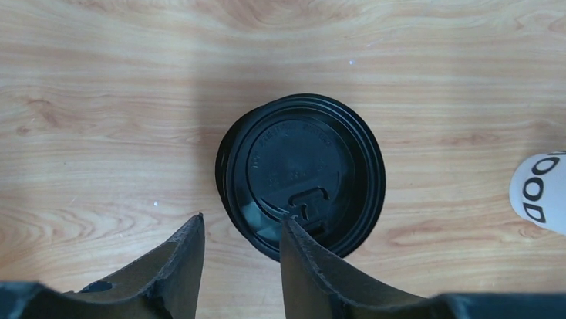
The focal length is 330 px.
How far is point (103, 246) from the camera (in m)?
0.246
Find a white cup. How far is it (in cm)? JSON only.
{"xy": [537, 187], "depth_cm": 26.3}
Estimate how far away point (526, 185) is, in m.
0.273
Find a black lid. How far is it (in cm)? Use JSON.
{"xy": [301, 165], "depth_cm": 19.2}
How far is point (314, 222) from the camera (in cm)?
19.4
